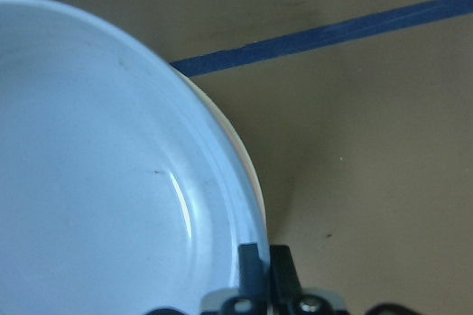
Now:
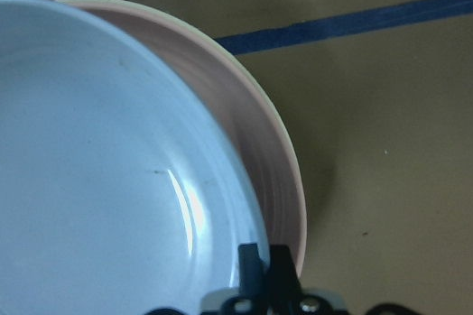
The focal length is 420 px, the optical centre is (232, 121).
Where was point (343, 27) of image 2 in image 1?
[292, 45]
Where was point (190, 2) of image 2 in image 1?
[150, 29]
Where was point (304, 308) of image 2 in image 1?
on the gripper
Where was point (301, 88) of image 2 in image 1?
[259, 103]
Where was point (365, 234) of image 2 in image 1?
[329, 236]
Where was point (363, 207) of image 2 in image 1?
[324, 210]
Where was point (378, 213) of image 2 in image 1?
[339, 215]
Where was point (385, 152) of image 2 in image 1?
[341, 158]
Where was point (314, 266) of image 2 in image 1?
hidden
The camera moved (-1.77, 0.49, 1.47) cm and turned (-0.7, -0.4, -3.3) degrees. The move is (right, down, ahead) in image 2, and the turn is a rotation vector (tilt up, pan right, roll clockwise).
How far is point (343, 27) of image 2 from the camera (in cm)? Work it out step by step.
Same point in image 1: (292, 45)
Lens distortion: small
Corrected for the turn = (292, 45) rotated by (0.7, 0.4, 3.3) degrees = (300, 43)
Shift in x = 300 - 343 = -43 px
Pixels from centre = 300 - 232 = 68 px
Depth = (focal length · move right - pixels from centre · move ahead) / shift = (420 · (-1.77) - 68 · 1.47) / (-43) = (-743.4 - 99.96) / (-43) = -843.36 / (-43) = 19.6 cm
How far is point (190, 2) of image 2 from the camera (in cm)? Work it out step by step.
Same point in image 1: (150, 29)
Lens distortion: small
Corrected for the turn = (150, 29) rotated by (0.7, 0.4, 3.3) degrees = (158, 19)
Shift in x = 158 - 190 = -32 px
Pixels from centre = 158 - 232 = -74 px
Depth = (focal length · move right - pixels from centre · move ahead) / shift = (420 · (-1.77) - (-74) · 1.47) / (-32) = (-743.4 - (-108.78)) / (-32) = -634.62 / (-32) = 19.8 cm
